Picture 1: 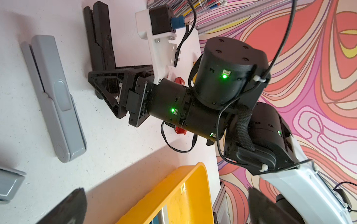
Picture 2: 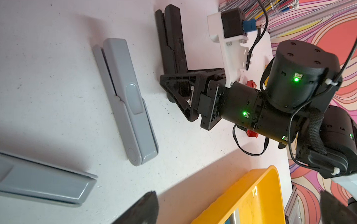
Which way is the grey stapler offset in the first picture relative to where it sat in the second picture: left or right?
left
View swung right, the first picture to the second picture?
no
